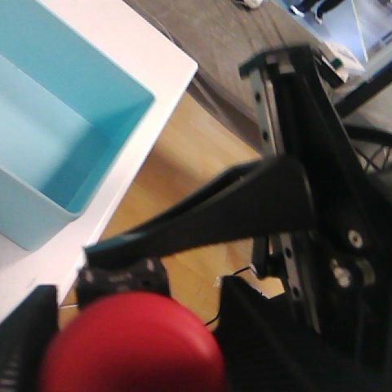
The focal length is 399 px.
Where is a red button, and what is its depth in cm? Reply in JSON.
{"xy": [134, 347], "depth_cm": 9.2}
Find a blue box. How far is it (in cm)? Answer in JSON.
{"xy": [11, 132], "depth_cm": 47.6}
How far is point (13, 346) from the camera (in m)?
0.08
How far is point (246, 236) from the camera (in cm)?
15.3
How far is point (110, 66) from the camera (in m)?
0.52
